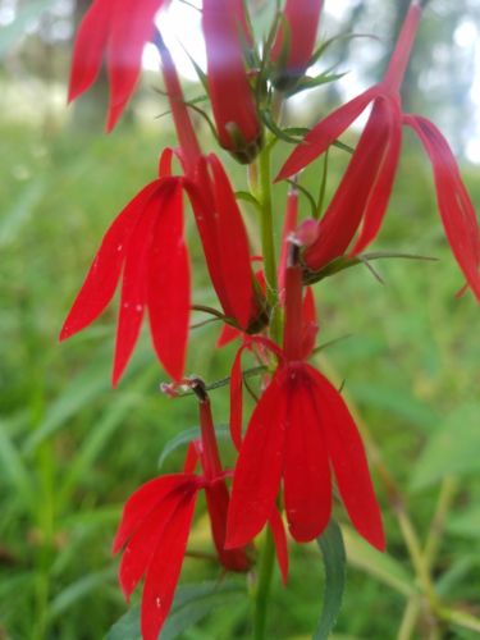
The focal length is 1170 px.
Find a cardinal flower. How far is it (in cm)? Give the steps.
Pixel: (214, 213)
Opposite edges: (158, 33), (252, 328)
Size in pixels = sqrt((252 - 158)^2 + (328 - 33)^2) = 310 px
True size ≈ 4.3 cm
Distance = focal length * true size / size in pixels = 1170 * 4.3 / 310 = 16.2 cm
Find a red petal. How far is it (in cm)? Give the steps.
Pixel: (170, 284)
Opposite edges: (168, 184), (176, 379)
Size in pixels = sqrt((176 - 168)^2 + (379 - 184)^2) = 195 px
True size ≈ 2.4 cm
Distance = focal length * true size / size in pixels = 1170 * 2.4 / 195 = 14.4 cm
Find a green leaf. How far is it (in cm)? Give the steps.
Pixel: (357, 261)
Opposite edges: (304, 275), (435, 257)
Size in pixels = sqrt((435 - 304)^2 + (275 - 257)^2) = 132 px
True size ≈ 2.0 cm
Distance = focal length * true size / size in pixels = 1170 * 2.0 / 132 = 17.7 cm
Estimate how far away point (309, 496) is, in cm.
16.3
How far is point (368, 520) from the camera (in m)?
0.165
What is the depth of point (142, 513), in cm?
18.5
